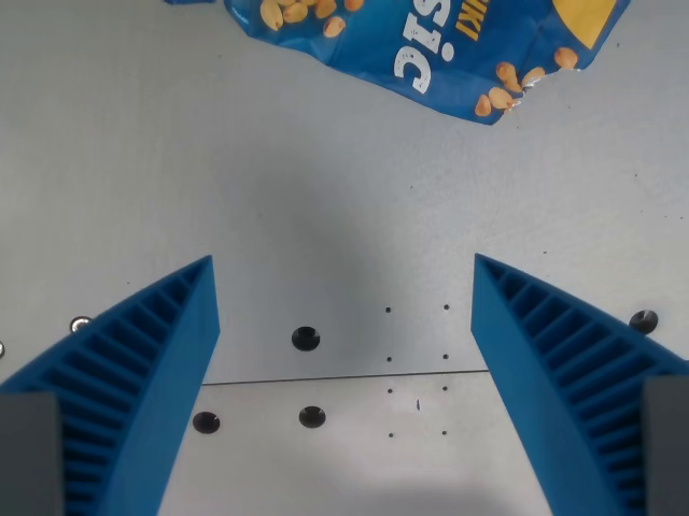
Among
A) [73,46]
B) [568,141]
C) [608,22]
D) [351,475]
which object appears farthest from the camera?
[351,475]

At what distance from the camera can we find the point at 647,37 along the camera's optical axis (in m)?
0.336

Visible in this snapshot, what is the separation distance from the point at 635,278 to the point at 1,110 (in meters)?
0.370

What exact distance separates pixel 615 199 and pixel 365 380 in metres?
0.187

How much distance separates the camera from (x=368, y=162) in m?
0.362

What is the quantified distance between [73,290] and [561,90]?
0.301 metres

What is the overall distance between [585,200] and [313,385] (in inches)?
7.97

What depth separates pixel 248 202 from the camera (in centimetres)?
37.1

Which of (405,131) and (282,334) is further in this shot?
(282,334)

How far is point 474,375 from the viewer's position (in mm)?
424

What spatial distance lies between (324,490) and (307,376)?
0.323ft

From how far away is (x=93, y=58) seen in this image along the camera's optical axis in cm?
33.5

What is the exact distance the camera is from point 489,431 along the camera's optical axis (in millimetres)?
444

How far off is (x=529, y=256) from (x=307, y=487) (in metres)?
0.226

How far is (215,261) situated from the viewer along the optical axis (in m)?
0.386

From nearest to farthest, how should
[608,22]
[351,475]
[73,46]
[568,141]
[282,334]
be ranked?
[608,22]
[73,46]
[568,141]
[282,334]
[351,475]

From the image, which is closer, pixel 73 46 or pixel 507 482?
pixel 73 46

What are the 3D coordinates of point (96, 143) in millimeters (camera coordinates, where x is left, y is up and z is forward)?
(136, 66, 354)

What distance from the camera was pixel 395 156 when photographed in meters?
0.360

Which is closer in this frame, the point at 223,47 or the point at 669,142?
the point at 223,47

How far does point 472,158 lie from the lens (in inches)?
14.25

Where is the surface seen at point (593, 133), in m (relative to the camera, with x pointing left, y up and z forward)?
(-0.134, 0.072, 0.357)

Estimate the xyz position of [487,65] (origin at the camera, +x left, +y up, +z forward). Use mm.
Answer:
(-67, 96, 314)
